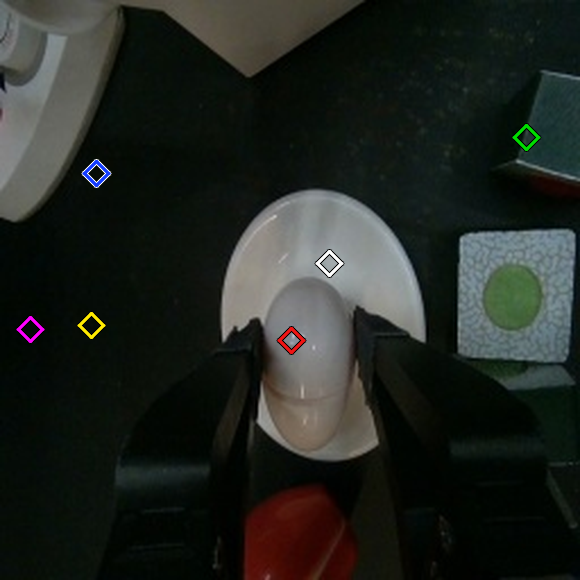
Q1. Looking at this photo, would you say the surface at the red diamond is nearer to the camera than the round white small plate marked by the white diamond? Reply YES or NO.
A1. YES.

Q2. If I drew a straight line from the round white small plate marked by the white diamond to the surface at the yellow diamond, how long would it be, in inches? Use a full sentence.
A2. The 3D distance between the round white small plate marked by the white diamond and the surface at the yellow diamond comes to 7.8 in.

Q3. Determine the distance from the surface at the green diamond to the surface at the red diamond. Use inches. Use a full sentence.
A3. The distance separating the surface at the green diamond and the surface at the red diamond is roughly 3.9 in.

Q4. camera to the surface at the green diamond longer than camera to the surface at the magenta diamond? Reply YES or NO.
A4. NO.

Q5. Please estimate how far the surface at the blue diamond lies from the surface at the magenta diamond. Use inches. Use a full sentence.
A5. The distance from the surface at the blue diamond to the surface at the magenta diamond is 5.2 in.

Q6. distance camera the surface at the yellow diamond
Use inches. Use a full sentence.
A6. Relative to the camera, the surface at the yellow diamond sits at a depth of 10.8 in.

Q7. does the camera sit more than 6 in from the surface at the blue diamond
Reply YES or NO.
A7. YES.

